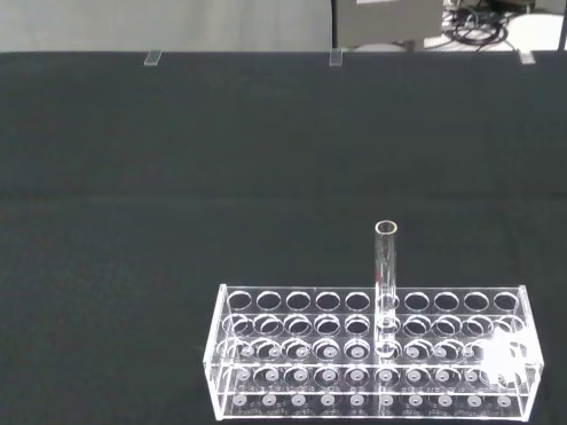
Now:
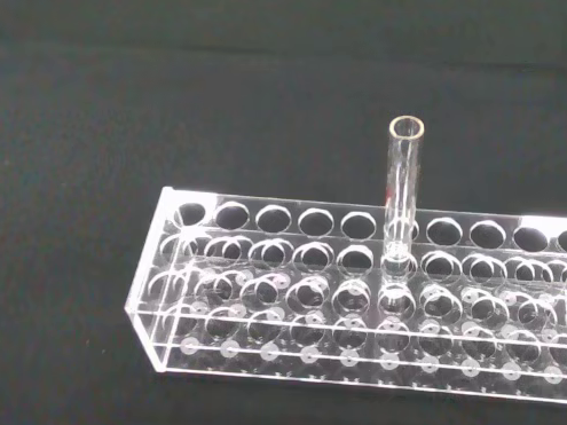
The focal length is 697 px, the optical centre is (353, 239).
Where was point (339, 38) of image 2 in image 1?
[328, 182]
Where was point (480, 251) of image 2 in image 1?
[443, 312]
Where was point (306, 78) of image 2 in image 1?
[306, 211]
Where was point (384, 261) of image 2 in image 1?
[376, 324]
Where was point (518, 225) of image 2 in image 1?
[467, 293]
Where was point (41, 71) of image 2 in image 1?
[107, 219]
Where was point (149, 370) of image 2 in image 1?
[212, 418]
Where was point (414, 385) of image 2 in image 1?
[405, 414]
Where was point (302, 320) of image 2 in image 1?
[323, 368]
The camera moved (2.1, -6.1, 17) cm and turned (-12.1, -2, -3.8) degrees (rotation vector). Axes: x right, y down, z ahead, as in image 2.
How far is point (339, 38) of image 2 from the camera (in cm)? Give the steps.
Match in image 1: (328, 182)
Lens distortion: small
Without the rotation = (328, 182) rotated by (12.1, 2, 3.8) degrees = (361, 28)
Shift in x = 361 − 339 = 22 px
Pixels from centre = 361 − 353 = 8 px
Depth = (focal length × move right − pixels from centre × move ahead) ÷ shift = (697 × 2.1 − 8 × 17) ÷ 22 = (1463.7 − 136) ÷ 22 = 1327.7 ÷ 22 = 60.4 cm
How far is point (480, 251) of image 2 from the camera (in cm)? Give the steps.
Match in image 1: (443, 312)
Lens distortion: small
Without the rotation = (443, 312) rotated by (12.1, 2, 3.8) degrees = (468, 171)
Shift in y = 171 − 251 = -80 px
Pixels from centre = 171 − 239 = -68 px
Depth = (focal length × move down − pixels from centre × move ahead) ÷ shift = (697 × (-6.1) − (-68) × 17) ÷ (-80) = (-4251.7 − (-1156)) ÷ (-80) = -3095.7 ÷ (-80) = 38.7 cm
